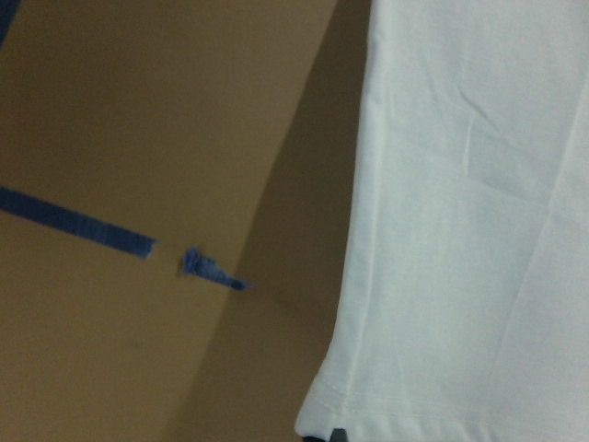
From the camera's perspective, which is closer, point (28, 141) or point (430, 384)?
point (28, 141)

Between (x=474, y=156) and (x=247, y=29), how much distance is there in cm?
13.3

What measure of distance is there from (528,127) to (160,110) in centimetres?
19.4

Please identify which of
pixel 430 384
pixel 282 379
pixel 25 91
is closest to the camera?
pixel 25 91

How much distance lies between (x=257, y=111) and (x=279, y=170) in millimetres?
30

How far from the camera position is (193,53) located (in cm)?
19.5

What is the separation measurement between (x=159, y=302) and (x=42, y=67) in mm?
114

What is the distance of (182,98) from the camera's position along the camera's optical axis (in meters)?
0.195

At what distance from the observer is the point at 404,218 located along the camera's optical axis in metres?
0.222

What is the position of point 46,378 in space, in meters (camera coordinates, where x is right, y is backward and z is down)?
(-0.110, -0.189, 0.069)

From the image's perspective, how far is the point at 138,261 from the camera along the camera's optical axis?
0.194 metres

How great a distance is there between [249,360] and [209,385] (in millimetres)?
22

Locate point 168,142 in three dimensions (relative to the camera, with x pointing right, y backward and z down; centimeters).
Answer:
(-5.7, -19.5, -3.7)

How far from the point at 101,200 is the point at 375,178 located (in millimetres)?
130

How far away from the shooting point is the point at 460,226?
229mm

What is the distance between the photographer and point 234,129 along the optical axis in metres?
0.201

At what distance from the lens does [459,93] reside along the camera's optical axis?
8.86 inches

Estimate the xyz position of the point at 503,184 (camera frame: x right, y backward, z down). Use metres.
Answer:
(0.114, -0.234, -0.021)

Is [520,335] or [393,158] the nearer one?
[393,158]

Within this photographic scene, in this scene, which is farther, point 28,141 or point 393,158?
point 393,158

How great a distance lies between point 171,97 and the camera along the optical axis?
194mm

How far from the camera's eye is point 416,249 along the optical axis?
0.227 metres

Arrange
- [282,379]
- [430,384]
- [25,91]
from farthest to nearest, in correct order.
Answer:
[430,384], [282,379], [25,91]
